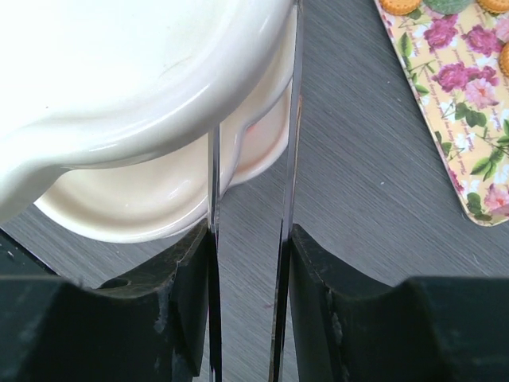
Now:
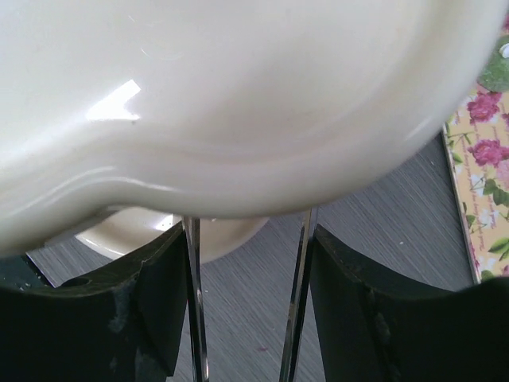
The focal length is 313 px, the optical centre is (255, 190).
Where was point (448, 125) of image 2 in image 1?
[407, 58]
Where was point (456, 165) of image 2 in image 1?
[423, 97]
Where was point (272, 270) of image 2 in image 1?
[262, 232]
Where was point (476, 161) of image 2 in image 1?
[443, 88]
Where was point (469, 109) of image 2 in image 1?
[426, 38]
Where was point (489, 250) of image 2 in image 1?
[471, 172]
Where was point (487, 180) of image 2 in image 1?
[457, 104]
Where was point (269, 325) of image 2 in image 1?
[270, 283]
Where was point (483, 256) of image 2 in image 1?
[466, 180]
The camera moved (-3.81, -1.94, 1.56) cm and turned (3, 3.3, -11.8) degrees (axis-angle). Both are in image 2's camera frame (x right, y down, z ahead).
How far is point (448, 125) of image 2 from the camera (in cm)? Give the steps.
Same point in image 1: (407, 58)
Lens distortion: small
Without the rotation = (407, 58) rotated by (-3, -3.3, 11.8) degrees = (404, 110)
Parallax in x = 404 − 448 = -44 px
Pixels from centre = 404 − 255 = 149 px
Depth = (focal length × move right − pixels from centre × move ahead) ÷ parallax = (313 × (-3.81) − 149 × 1.56) ÷ (-44) = (-1192.53 − 232.44) ÷ (-44) = -1424.97 ÷ (-44) = 32.4 cm
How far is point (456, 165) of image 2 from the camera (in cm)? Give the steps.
Same point in image 1: (423, 97)
Lens distortion: small
Without the rotation = (423, 97) rotated by (-3, -3.3, 11.8) degrees = (412, 150)
Parallax in x = 412 − 456 = -44 px
Pixels from centre = 412 − 255 = 157 px
Depth = (focal length × move right − pixels from centre × move ahead) ÷ parallax = (313 × (-3.81) − 157 × 1.56) ÷ (-44) = (-1192.53 − 244.92) ÷ (-44) = -1437.45 ÷ (-44) = 32.7 cm
